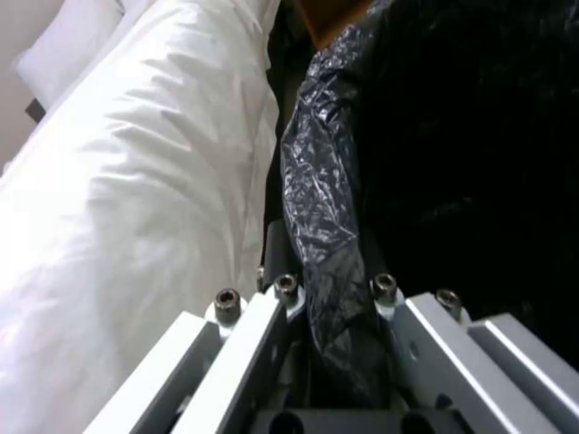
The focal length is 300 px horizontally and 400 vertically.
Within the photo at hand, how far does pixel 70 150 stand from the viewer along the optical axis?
0.273 metres

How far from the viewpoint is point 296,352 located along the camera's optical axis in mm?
94

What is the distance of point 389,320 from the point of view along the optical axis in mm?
91

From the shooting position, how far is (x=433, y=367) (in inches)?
2.92

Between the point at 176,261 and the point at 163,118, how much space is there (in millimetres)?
142

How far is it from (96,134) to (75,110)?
0.059 m

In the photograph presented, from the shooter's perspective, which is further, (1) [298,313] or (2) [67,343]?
(2) [67,343]

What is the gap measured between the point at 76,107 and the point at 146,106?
7.6cm

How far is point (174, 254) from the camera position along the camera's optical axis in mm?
280

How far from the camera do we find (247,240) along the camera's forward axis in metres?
0.418

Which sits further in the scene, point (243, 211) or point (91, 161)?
point (243, 211)

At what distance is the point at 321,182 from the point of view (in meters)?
0.108

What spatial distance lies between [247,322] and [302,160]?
0.174ft

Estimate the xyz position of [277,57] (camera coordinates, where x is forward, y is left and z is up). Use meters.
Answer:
(1.073, 0.039, 0.430)

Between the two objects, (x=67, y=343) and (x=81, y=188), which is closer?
(x=67, y=343)

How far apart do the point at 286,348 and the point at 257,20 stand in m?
0.733

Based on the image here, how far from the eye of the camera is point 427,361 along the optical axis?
7.6 centimetres

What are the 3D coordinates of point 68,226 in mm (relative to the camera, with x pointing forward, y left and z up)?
(230, 173, -7)

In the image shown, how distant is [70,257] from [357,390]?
8.91 inches

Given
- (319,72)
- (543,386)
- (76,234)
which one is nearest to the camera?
(543,386)

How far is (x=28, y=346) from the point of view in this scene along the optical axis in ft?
0.592

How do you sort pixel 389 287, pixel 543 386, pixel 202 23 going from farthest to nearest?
pixel 202 23 → pixel 389 287 → pixel 543 386

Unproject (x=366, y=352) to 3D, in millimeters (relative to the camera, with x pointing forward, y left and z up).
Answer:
(85, -23, -30)
